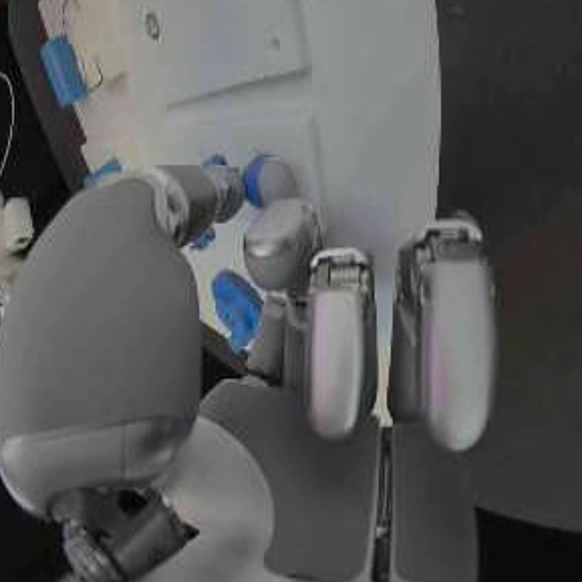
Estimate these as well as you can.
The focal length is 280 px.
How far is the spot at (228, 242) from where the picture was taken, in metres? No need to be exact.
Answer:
0.20 metres
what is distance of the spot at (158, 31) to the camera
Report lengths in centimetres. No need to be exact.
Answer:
11 centimetres
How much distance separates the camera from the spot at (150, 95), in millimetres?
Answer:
149 millimetres
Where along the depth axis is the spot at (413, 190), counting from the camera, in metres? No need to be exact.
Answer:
0.11 metres
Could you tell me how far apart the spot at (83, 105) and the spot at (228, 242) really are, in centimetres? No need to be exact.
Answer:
23 centimetres
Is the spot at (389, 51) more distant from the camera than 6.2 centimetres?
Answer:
Yes
